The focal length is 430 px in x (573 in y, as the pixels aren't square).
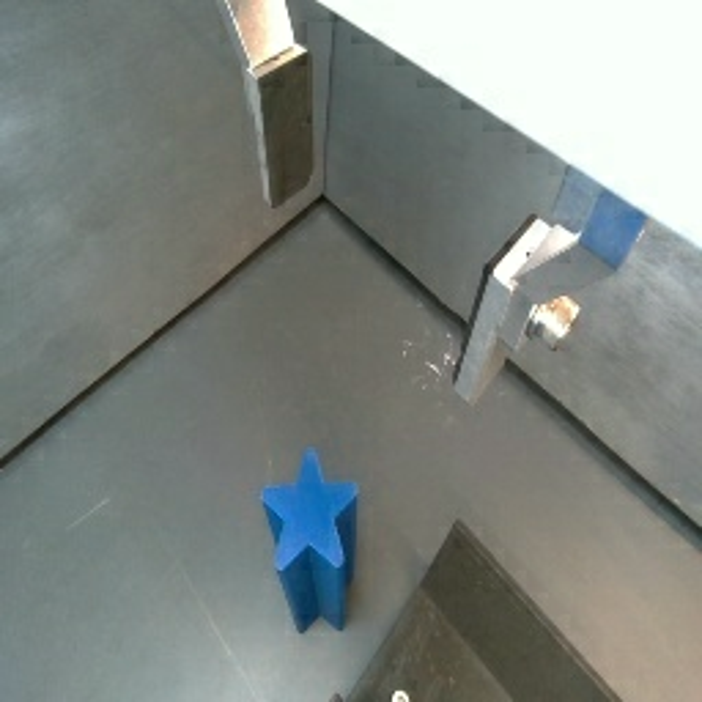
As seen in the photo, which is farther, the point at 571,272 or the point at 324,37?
the point at 324,37

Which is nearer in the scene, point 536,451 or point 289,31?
point 289,31

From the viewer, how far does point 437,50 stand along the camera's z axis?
8.2cm

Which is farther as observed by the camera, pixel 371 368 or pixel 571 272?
pixel 371 368

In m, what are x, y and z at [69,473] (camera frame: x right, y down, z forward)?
(-0.195, 0.064, 0.304)

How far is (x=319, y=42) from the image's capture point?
0.358m

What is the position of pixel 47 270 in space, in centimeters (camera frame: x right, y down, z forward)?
(-21.5, -4.6, 31.1)

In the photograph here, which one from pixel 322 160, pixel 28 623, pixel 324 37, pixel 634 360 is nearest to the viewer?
pixel 28 623

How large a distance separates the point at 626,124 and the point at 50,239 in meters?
0.357

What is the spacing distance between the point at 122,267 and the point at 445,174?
0.260 meters

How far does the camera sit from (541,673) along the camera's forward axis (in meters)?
0.226

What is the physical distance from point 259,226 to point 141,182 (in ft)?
0.334

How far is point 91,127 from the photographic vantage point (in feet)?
1.055

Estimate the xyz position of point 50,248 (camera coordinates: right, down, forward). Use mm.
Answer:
(-214, -58, 311)

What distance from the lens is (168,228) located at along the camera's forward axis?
35.4 cm

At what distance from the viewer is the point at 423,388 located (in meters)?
0.336

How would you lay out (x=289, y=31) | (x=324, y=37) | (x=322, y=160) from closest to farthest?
1. (x=289, y=31)
2. (x=324, y=37)
3. (x=322, y=160)

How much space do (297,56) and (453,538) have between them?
0.683 feet

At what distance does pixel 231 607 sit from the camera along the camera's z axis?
264 millimetres

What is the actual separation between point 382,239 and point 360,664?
0.863 ft

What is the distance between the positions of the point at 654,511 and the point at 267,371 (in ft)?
0.938

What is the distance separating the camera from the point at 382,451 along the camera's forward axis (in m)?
0.311

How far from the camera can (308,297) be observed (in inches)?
14.87
